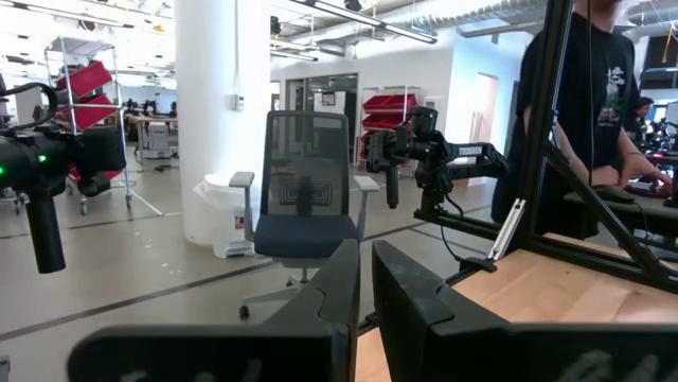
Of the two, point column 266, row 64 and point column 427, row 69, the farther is point column 427, row 69.
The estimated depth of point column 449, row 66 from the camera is 16.9 ft.
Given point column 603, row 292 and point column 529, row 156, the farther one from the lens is point column 529, row 156.
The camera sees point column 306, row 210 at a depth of 5.2 ft.
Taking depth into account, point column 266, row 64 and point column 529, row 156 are 6.3 ft apart.
